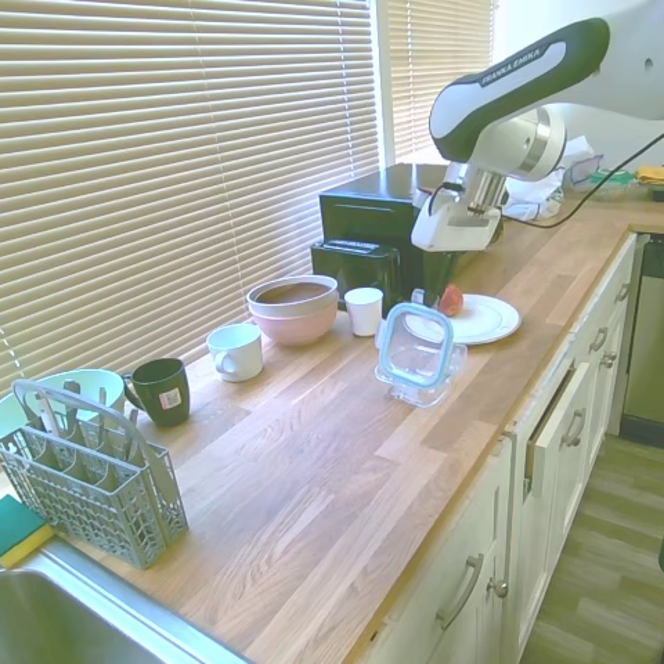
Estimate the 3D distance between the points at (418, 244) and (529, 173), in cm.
17.4
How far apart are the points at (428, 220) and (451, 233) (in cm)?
5.2
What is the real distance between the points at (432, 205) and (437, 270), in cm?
13.2
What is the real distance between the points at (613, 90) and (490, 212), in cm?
34.3
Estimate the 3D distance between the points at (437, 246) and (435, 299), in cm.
11.7
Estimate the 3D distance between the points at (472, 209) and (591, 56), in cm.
32.1
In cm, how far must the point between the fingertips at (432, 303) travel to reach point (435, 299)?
1.6
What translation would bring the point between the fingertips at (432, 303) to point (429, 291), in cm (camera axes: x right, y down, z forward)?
-0.5, -1.9, -1.3
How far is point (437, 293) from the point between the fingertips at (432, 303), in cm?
2.7
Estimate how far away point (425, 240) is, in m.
0.76
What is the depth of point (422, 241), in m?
0.76
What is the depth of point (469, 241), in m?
0.85
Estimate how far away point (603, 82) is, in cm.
50.1
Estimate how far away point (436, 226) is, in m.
0.75
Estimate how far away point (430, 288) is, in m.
0.87
